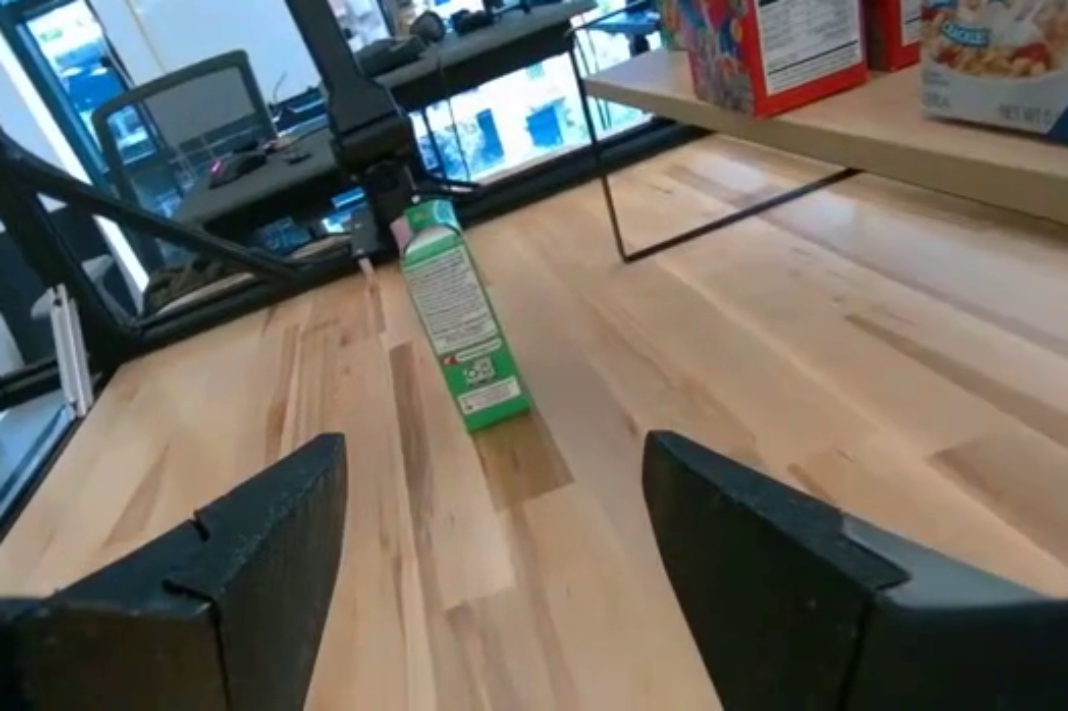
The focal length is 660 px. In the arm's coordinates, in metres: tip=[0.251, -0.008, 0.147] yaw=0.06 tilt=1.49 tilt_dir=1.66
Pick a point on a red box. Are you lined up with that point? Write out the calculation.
Red box: pixel (901, 19)
Going straight down, the gripper lands: below the image
Error right in the image ≈ 0.174 m
Error up in the image ≈ 0.184 m
Image right, in the arm's axes = (cos(yaw), sin(yaw)) = (cos(0.06), sin(0.06)) = (0.998, 0.060)
Image up, in the arm's axes = (-sin(yaw), cos(yaw)) = (-0.060, 0.998)
Move = error right × image right + error up × image up = 0.174 × (0.998, 0.060) + 0.184 × (-0.060, 0.998) = (0.163, 0.194) m
Target = tip + move = (0.251, -0.008) + (0.163, 0.194) = (0.414, 0.186) m
Length of the move = √(0.163² + 0.194²) = 0.253 m
Lined up (within 0.02 m)? 0.253 ≥ 0.02, so no
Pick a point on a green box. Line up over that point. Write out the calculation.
Green box: pixel (453, 304)
Going straight down, the gripper lands: below the image
Error right in the image ≈ -0.028 m
Error up in the image ≈ 0.246 m
Image right, in the arm's axes = (cos(yaw), sin(yaw)) = (cos(0.06), sin(0.06)) = (0.998, 0.060)
Image up, in the arm's axes = (-sin(yaw), cos(yaw)) = (-0.060, 0.998)
Move = error right × image right + error up × image up = -0.028 × (0.998, 0.060) + 0.246 × (-0.060, 0.998) = (-0.043, 0.244) m
Target = tip + move = (0.251, -0.008) + (-0.043, 0.244) = (0.208, 0.236) m
Length of the move = √((-0.043)² + 0.244²) = 0.248 m
Lined up to begin with (within 0.02 m)? 0.248 ≥ 0.02, so no
